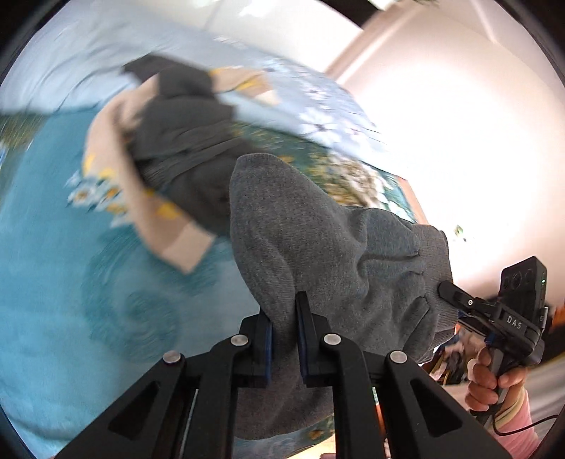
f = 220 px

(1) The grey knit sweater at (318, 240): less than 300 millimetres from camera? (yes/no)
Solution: yes
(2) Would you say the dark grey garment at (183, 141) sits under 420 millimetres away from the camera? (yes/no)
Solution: yes
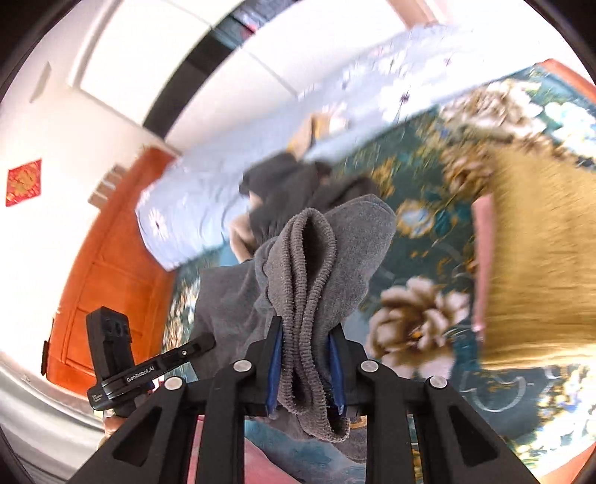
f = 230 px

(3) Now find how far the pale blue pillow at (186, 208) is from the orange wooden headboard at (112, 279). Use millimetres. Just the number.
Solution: 572
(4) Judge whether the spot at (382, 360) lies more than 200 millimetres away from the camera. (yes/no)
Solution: yes
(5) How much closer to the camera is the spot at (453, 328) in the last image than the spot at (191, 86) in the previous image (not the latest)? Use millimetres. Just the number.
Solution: 88
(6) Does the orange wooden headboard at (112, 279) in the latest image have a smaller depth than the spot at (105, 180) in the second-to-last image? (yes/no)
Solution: no
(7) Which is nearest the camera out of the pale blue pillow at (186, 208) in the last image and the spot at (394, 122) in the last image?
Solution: spot at (394, 122) in the last image
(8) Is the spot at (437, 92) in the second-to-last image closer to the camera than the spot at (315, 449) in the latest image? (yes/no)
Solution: no
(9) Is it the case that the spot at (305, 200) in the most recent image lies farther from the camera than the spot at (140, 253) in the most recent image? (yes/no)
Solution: no
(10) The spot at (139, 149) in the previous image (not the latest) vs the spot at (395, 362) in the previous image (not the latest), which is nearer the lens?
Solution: spot at (395, 362) in the previous image (not the latest)
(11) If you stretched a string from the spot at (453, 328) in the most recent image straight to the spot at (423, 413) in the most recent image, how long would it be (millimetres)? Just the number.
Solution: 255
